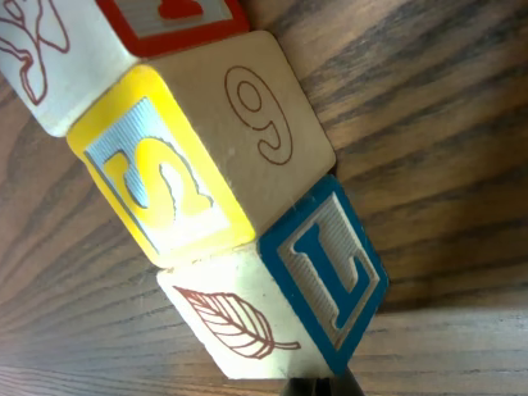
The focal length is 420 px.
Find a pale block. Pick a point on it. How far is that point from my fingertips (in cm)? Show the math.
Where the fingertips would meet: pixel (319, 381), depth: about 9.5 cm
Pale block: pixel (277, 300), depth: about 7.0 cm
Ahead = object depth - fingertip depth = 7.0 - 9.5 = -2.5 cm
Right of the fingertips: about -0.7 cm
Down from the fingertips: about -2.3 cm
Total distance = sqrt(ahead^2 + right^2 + down^2) = sqrt((-2.5)^2 + (-0.7)^2 + (-2.3)^2) = 3.5 cm
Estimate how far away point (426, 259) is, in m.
0.089
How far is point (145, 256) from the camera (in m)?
0.138
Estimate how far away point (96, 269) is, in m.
0.158
